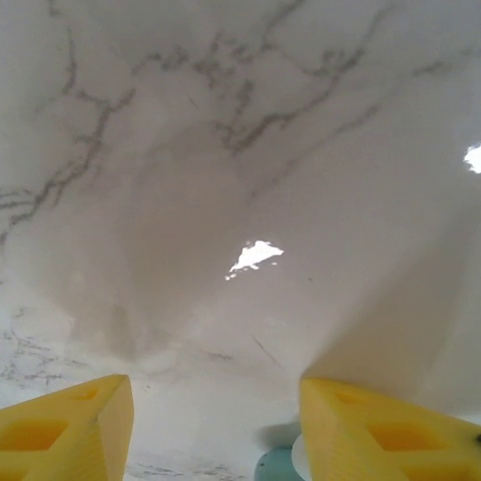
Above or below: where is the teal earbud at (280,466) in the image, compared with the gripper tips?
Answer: below
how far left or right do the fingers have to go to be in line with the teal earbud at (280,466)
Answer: 1.6 cm to the right
